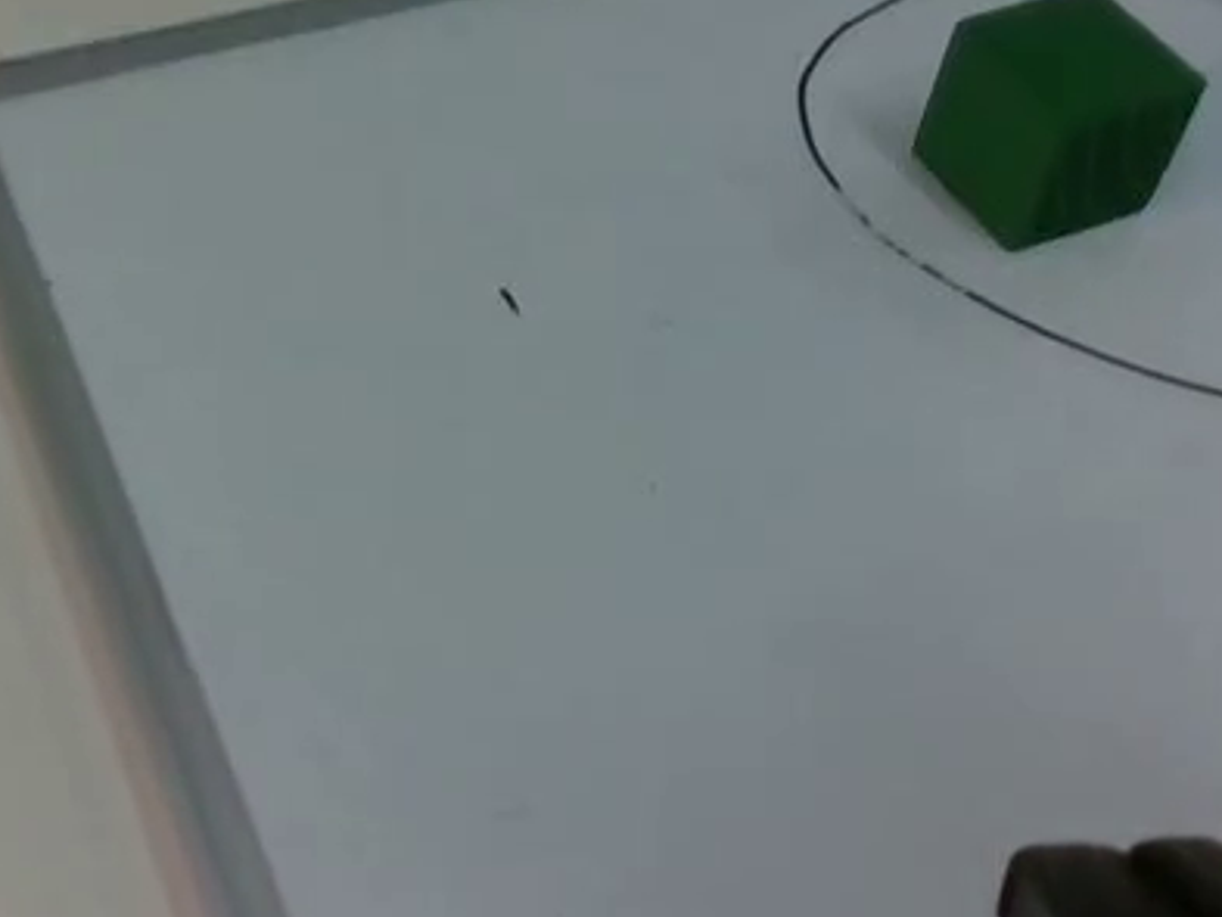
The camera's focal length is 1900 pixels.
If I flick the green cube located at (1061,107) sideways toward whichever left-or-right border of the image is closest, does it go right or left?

Right.

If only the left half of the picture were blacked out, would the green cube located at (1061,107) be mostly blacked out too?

No.

